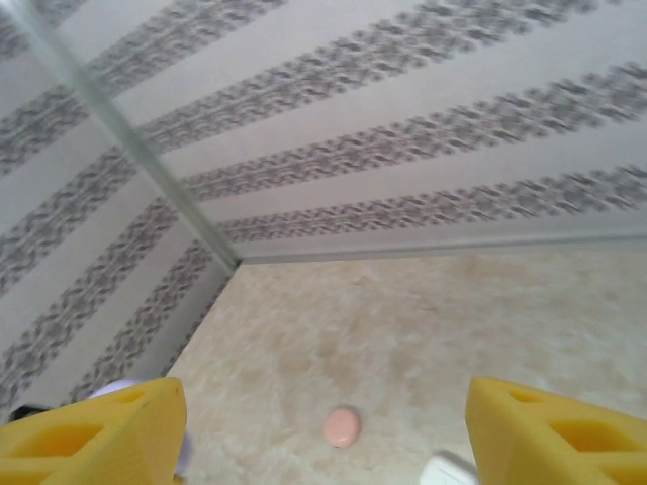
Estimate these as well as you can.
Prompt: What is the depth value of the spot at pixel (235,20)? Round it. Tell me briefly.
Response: Somewhere near 56 cm.

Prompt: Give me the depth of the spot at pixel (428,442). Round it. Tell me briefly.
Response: It's about 47 cm away.

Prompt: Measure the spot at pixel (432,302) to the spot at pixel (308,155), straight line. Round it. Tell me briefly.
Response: Somewhere around 32 cm.

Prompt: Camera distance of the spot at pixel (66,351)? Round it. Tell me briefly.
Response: 71 cm from the camera.

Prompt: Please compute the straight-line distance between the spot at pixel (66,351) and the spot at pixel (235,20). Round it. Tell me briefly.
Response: It's about 63 cm.

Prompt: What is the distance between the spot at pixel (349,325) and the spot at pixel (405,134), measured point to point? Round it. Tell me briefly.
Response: I'd say 32 cm.

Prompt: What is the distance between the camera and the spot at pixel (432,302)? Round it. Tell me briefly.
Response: The camera is 62 cm from the spot at pixel (432,302).

